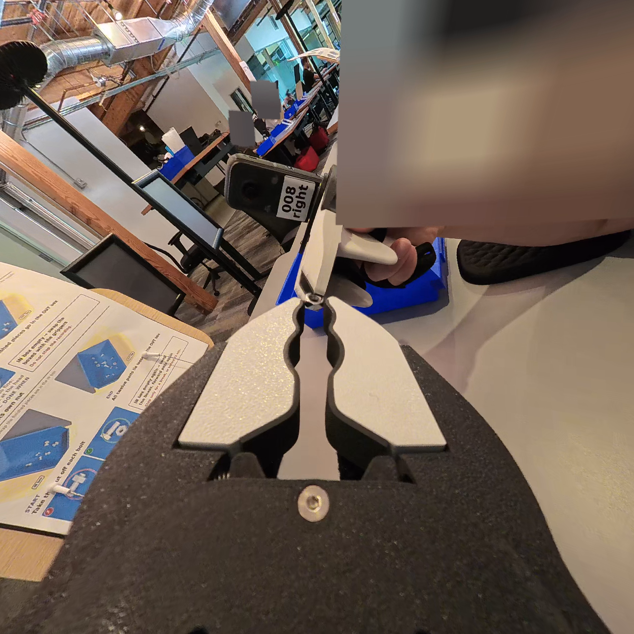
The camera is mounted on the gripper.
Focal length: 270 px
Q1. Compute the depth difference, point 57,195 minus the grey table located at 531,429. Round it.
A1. 201 cm

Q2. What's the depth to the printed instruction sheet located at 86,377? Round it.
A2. 37 cm

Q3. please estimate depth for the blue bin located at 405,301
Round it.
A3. 44 cm

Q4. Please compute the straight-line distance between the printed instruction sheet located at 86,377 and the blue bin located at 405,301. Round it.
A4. 49 cm

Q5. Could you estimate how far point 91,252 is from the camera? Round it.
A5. 82 cm

